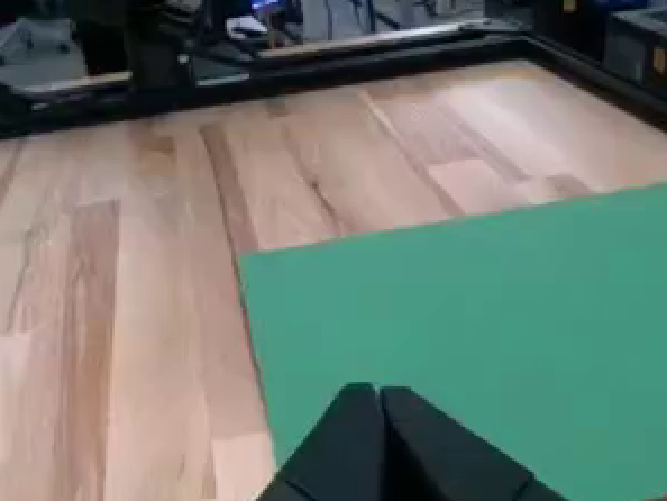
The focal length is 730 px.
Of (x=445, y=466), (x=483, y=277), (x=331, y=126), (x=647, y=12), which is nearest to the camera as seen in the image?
(x=445, y=466)

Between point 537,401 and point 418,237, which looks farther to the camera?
point 418,237

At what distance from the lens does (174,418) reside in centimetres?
32.9

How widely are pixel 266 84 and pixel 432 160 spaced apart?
0.825 ft

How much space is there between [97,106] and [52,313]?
35.3 centimetres

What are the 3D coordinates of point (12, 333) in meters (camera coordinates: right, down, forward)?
(-0.180, 0.047, 0.401)

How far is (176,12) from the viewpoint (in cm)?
56.6

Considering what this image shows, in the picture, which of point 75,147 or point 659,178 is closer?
point 659,178

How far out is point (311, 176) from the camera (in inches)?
21.59

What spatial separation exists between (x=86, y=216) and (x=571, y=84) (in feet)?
1.445

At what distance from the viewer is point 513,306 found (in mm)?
378

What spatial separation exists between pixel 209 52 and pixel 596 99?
1.233 ft

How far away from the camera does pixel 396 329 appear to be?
0.370 meters

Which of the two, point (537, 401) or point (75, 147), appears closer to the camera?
point (537, 401)

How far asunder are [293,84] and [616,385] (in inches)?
19.74

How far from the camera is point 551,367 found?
33.5 cm

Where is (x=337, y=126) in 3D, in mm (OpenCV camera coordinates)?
(4, -105, 634)

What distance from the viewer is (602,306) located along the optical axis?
371 mm

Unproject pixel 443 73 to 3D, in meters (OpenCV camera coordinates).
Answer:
(0.109, -0.175, 0.738)

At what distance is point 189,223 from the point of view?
1.640 ft

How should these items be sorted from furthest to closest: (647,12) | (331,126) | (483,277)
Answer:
(647,12) > (331,126) > (483,277)

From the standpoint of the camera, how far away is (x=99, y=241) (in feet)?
1.604

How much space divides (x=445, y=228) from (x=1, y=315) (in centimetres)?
27.2
